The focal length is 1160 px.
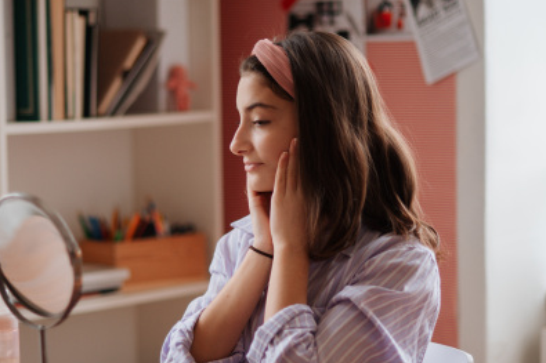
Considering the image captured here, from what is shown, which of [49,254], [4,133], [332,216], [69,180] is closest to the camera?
[49,254]

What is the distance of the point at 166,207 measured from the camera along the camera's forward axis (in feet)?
10.8

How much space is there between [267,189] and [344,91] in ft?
0.65

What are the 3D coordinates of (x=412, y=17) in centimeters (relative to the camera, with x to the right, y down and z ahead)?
(34, -40, 282)

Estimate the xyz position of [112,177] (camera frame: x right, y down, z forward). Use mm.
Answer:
(-451, -12, 3269)

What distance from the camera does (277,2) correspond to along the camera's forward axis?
10.3 ft

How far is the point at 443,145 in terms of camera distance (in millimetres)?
2793

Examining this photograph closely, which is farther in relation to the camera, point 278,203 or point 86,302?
point 86,302

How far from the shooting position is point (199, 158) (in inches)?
126

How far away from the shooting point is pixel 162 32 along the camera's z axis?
3.01 meters

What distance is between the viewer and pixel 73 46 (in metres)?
2.85

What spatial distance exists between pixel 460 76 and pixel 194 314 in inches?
44.9

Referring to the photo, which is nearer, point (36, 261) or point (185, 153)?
point (36, 261)

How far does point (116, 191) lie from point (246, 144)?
4.95 feet

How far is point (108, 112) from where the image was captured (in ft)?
9.71

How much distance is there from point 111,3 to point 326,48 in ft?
4.69

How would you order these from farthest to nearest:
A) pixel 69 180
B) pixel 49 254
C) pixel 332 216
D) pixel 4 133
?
pixel 69 180
pixel 4 133
pixel 332 216
pixel 49 254

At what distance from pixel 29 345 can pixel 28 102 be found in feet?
2.19

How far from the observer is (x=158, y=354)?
10.8 feet

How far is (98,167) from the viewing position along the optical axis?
3.23 meters

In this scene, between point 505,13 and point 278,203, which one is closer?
point 278,203

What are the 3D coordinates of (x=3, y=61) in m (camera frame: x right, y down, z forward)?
(-0.62, -0.28, 2.66)

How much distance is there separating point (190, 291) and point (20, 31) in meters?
0.81
